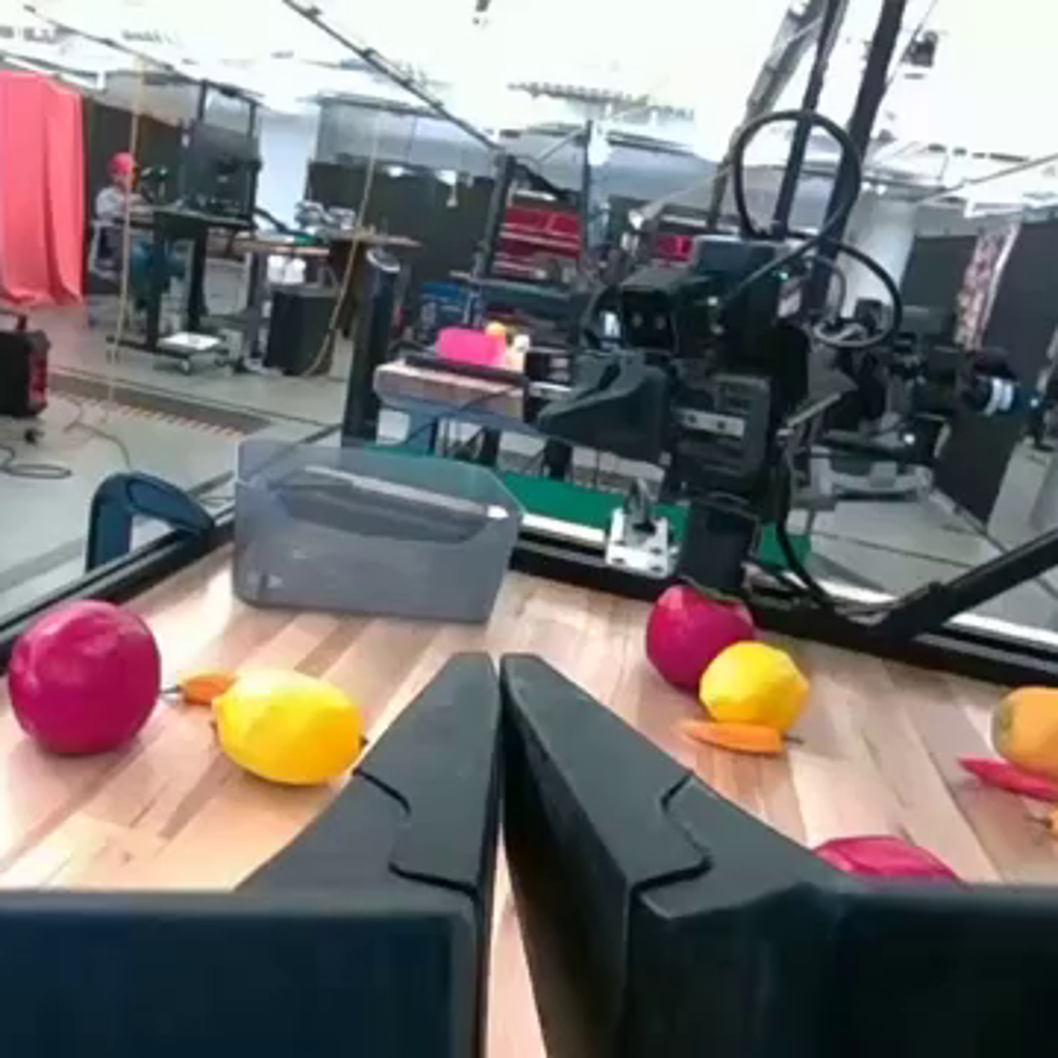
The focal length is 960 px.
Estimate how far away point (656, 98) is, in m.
4.481
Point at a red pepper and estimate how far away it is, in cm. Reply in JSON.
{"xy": [994, 774], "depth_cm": 54.3}
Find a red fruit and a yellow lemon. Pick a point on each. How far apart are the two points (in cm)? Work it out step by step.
Red fruit: at (695, 627), depth: about 58.9 cm
Yellow lemon: at (289, 730), depth: about 41.7 cm
Offset across the image: about 22.9 cm
Depth offset = 58.9 - 41.7 = 17.2 cm
Total distance = sqrt(offset across the image^2 + depth offset^2) = sqrt(22.9^2 + 17.2^2) = 28.6 cm
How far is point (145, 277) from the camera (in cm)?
495.2
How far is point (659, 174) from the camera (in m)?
4.653
